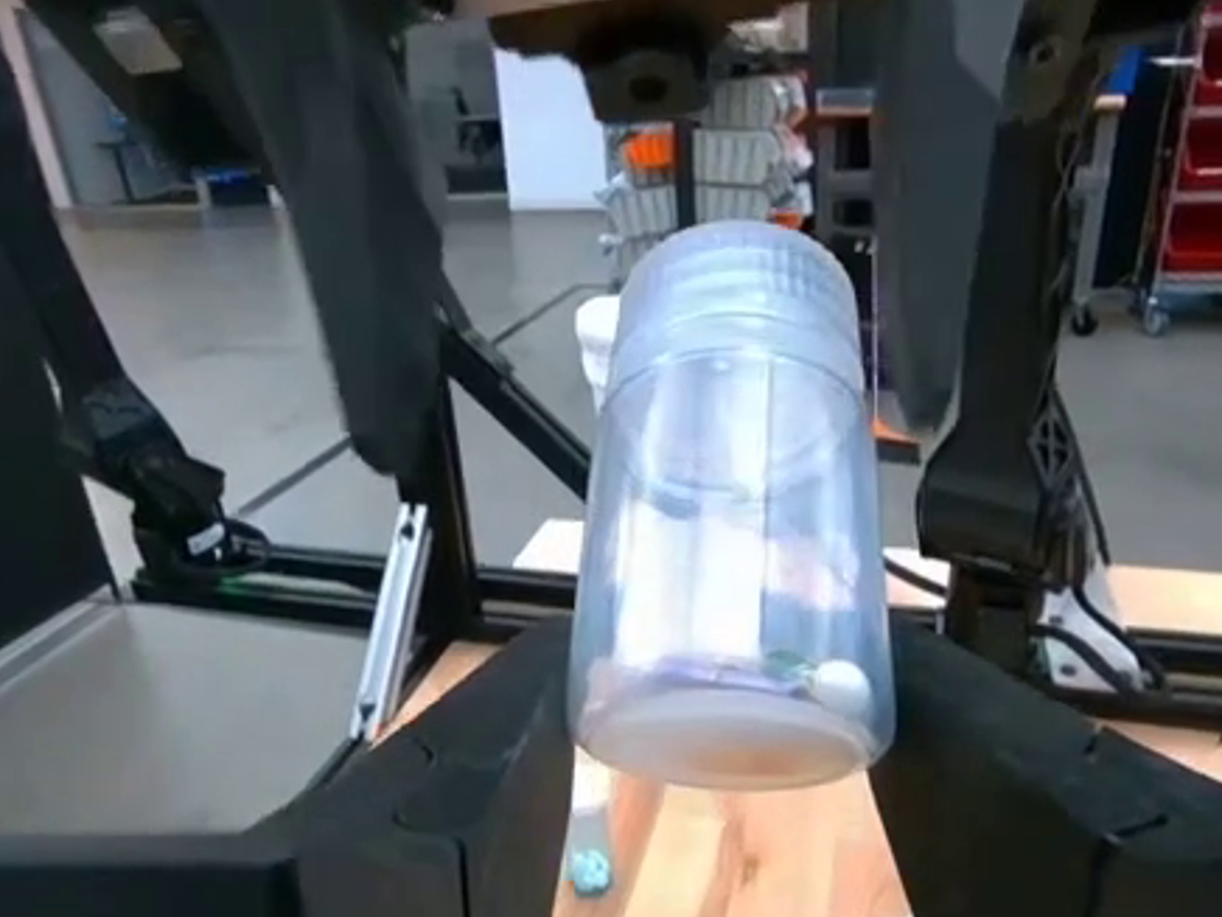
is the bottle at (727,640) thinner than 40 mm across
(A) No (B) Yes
B
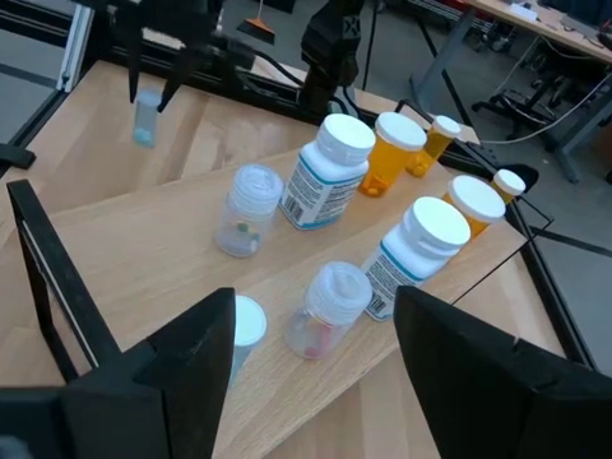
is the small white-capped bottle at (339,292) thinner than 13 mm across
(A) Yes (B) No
B
